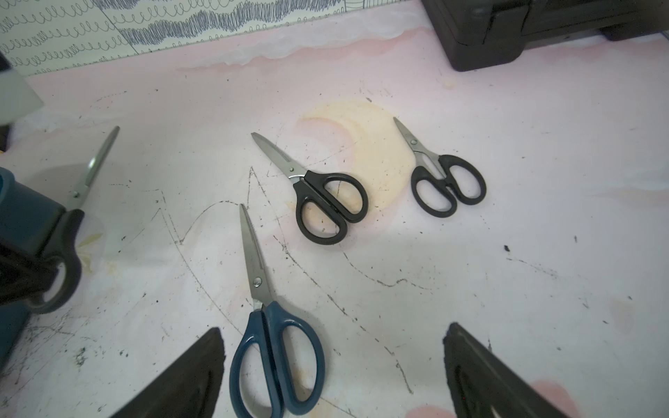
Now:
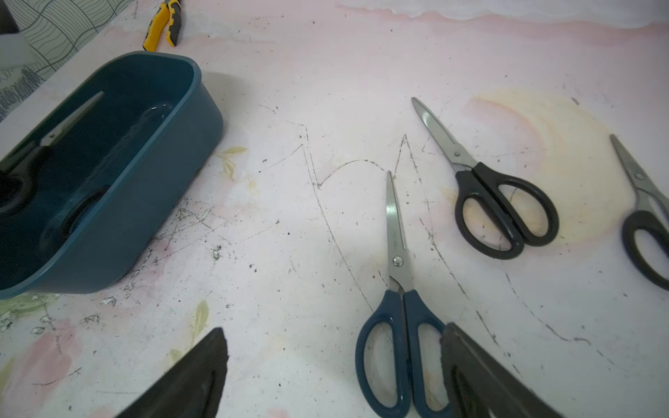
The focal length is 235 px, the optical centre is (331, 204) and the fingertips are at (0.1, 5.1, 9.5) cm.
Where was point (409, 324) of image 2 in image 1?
[271, 333]
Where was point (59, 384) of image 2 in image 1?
out of view
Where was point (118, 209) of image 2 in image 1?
out of view
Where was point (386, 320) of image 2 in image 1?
[252, 340]
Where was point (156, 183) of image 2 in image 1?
out of view
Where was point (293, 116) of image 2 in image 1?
[148, 183]
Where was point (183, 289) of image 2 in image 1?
[44, 417]
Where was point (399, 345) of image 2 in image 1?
[264, 358]
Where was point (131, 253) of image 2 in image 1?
out of view
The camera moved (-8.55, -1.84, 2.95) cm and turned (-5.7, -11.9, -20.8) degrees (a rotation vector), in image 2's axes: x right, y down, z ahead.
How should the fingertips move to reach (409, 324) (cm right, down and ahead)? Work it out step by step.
Same point in image 1: (271, 333)
Lens distortion: small
With the camera's turn undone = (271, 333) rotated by (5.7, 11.9, 20.8) degrees = (288, 281)
Shift in x = 288 - 409 = -121 px
Pixels from centre = 288 - 331 = -43 px
Depth = (focal length * move right - pixels from centre * move ahead) / shift = (235 * (-8.55) - (-43) * 2.95) / (-121) = (-2009.25 - (-126.85)) / (-121) = -1882.4 / (-121) = 15.6 cm
Right of the camera ≈ 5.2 cm
Down from the camera ≈ 7.4 cm
From the fingertips = (right, down, depth) - fingertips = (5.2, 7.4, 15.6) - (0.1, 5.1, 9.5) = (5.1, 2.3, 6.1) cm
Is that point where the fingertips would close? no
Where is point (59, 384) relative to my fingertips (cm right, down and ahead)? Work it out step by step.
Same point in image 1: out of view, so can't triangulate
Estimated depth ≈ 19.5 cm
Right of the camera ≈ -22.7 cm
Down from the camera ≈ 14.0 cm
From the fingertips = (right, down, depth) - fingertips = (-22.7, 14.0, 19.5) - (0.1, 5.1, 9.5) = (-22.8, 8.9, 10.0) cm
Is that point where the fingertips would close? no
